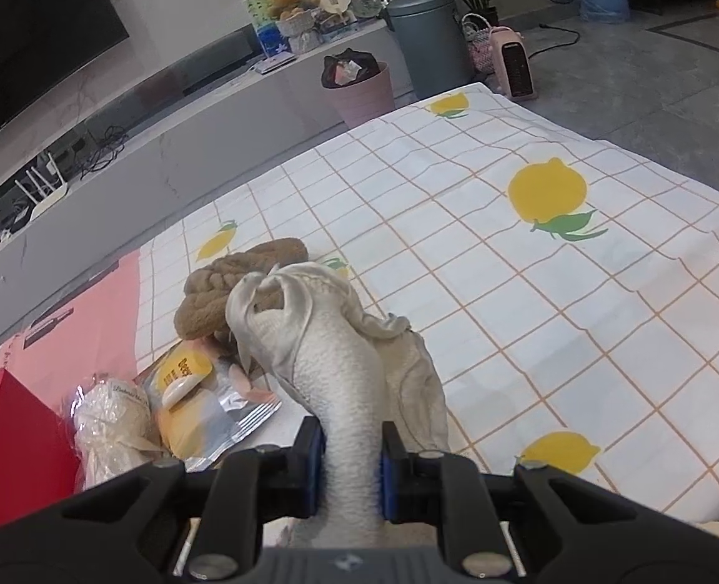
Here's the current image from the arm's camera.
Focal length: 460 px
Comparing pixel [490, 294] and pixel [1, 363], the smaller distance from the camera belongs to pixel [490, 294].
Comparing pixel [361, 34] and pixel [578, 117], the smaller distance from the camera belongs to pixel [578, 117].
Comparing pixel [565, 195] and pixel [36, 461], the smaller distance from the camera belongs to pixel [36, 461].
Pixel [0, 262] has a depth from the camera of 146 centimetres.
